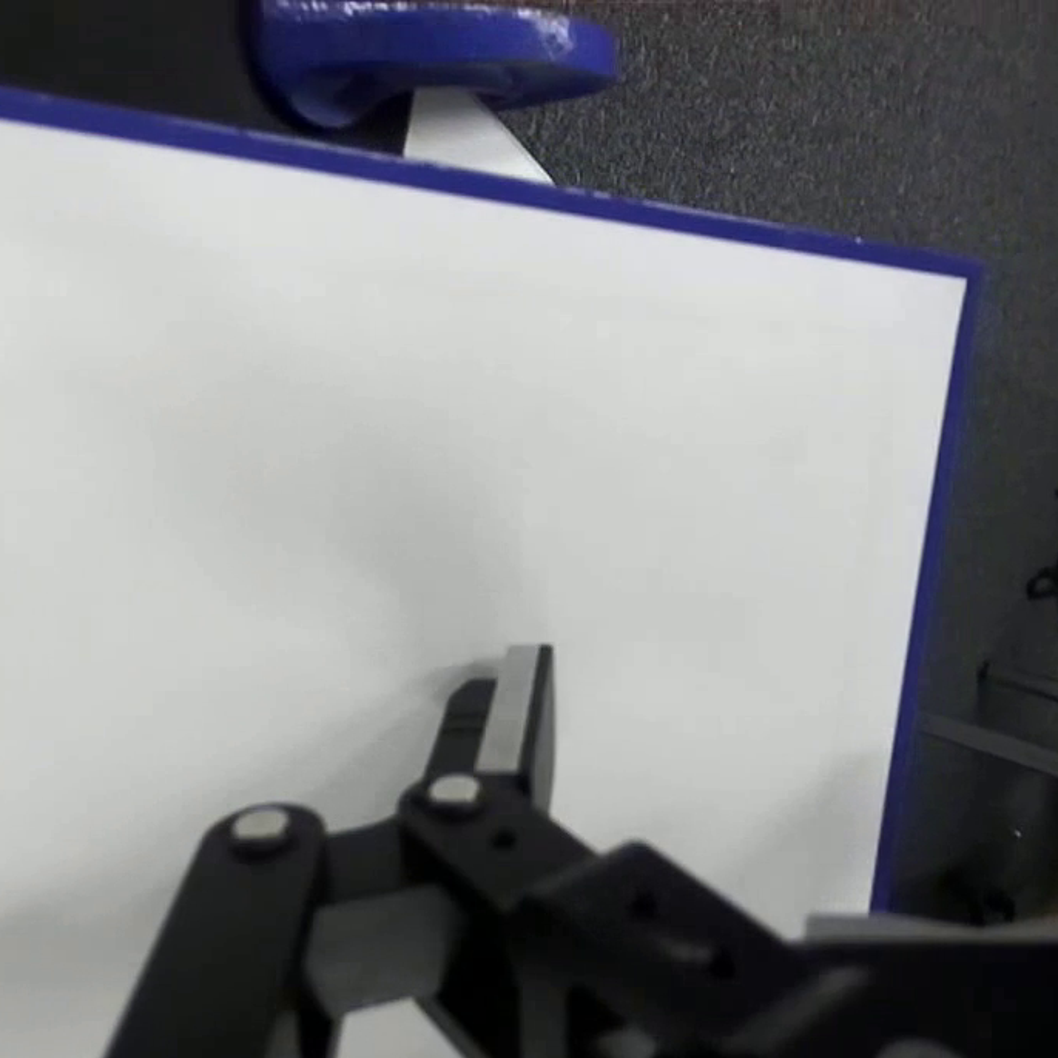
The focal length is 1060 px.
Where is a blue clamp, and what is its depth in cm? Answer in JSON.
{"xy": [341, 51], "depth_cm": 19.7}
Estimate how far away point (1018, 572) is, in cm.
266.4
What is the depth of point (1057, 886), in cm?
346.1
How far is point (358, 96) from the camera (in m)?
0.21
